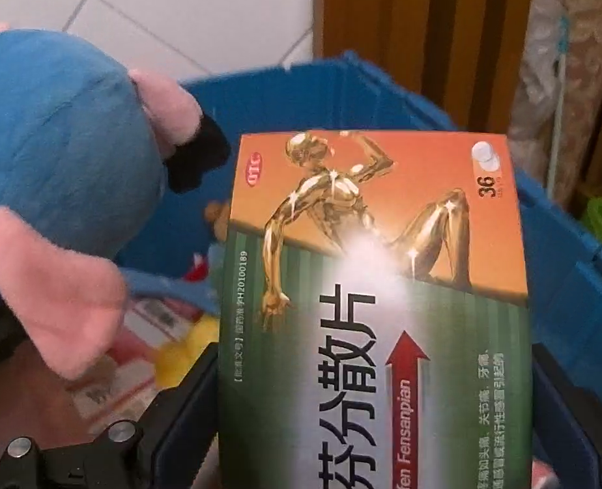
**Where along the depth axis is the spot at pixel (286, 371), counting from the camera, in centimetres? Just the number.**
9.3

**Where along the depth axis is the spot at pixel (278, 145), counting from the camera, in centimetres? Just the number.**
11.4

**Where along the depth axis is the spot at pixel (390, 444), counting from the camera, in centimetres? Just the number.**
8.3

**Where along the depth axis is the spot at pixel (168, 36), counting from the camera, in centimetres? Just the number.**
67.5

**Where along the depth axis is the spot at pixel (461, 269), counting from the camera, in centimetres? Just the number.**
9.2

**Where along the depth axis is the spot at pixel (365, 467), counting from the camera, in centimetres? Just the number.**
8.2

